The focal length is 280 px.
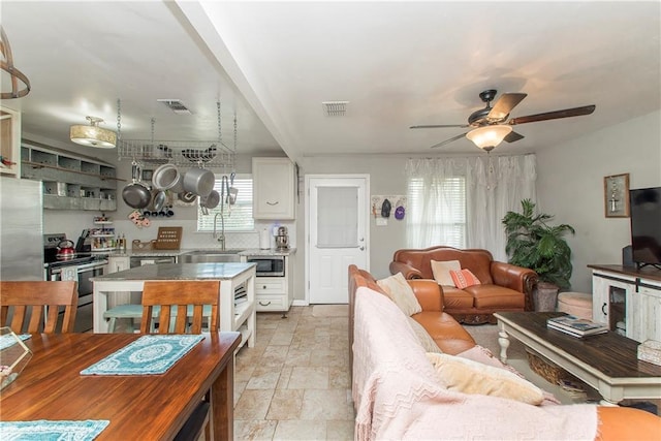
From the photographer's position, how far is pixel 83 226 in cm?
413

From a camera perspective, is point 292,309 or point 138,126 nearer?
point 138,126

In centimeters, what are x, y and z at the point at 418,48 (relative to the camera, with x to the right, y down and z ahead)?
(56, -110, 177)

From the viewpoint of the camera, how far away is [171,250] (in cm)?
433

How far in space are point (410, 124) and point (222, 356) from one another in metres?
2.92

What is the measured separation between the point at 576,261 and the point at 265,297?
429cm

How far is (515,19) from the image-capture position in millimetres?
1523

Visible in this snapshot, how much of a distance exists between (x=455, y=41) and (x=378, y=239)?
316 centimetres

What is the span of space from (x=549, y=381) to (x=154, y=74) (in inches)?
151

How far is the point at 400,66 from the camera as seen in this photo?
1.98 meters

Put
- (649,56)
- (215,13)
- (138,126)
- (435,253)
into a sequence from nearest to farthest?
(215,13)
(649,56)
(138,126)
(435,253)

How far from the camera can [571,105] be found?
2668 millimetres

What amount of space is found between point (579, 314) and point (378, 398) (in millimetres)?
3406

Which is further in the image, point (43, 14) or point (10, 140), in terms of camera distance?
point (10, 140)

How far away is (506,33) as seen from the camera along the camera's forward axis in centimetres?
164

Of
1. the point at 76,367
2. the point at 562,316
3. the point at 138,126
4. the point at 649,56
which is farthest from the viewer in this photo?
the point at 138,126

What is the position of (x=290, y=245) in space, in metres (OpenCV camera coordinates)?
(-0.65, 0.41, 4.55)

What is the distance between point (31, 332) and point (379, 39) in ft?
8.40

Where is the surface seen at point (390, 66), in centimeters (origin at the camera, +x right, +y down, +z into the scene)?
(43, -110, 198)

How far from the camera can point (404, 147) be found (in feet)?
13.5

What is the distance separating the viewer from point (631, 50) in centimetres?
183

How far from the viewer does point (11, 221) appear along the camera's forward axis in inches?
96.7

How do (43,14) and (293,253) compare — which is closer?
(43,14)
